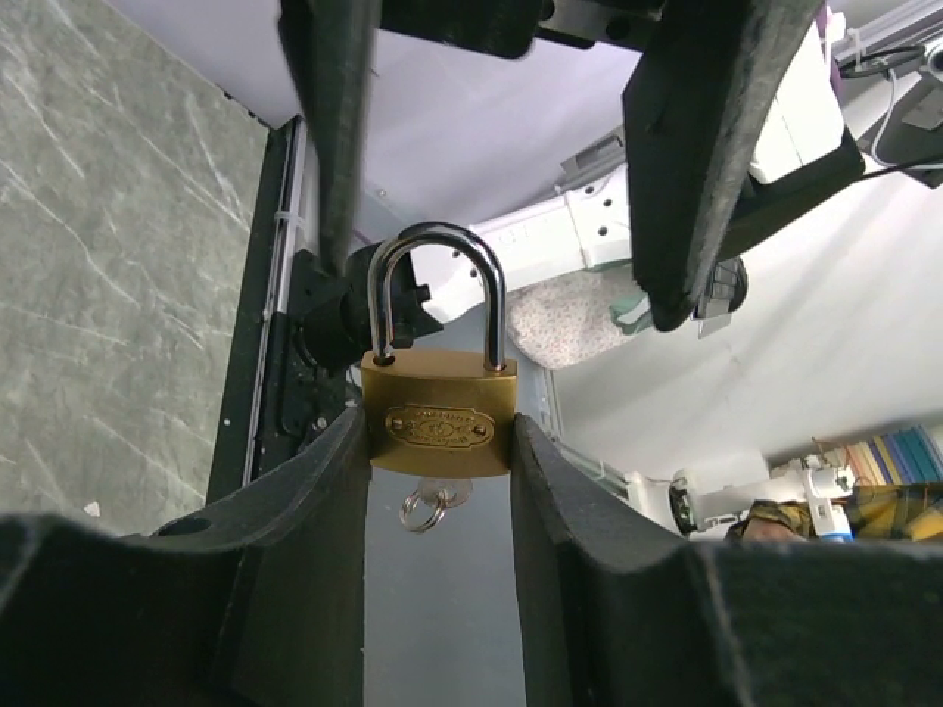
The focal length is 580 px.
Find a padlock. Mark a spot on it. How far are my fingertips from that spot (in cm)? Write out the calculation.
Where the fingertips would meet: pixel (446, 425), depth ≈ 14.9 cm
Padlock: pixel (436, 404), depth ≈ 13.6 cm
Forward = object depth - fingertip depth = 13.6 - 14.9 = -1.3 cm
Right of the fingertips ≈ -0.2 cm
Down from the fingertips ≈ -0.7 cm
Distance = √(forward² + right² + down²) = √((-1.3)² + (-0.2)² + (-0.7)²) = 1.5 cm
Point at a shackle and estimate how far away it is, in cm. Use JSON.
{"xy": [460, 239], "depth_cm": 12.8}
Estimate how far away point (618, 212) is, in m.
0.43
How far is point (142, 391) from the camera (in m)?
0.40
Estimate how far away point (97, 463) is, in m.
0.36
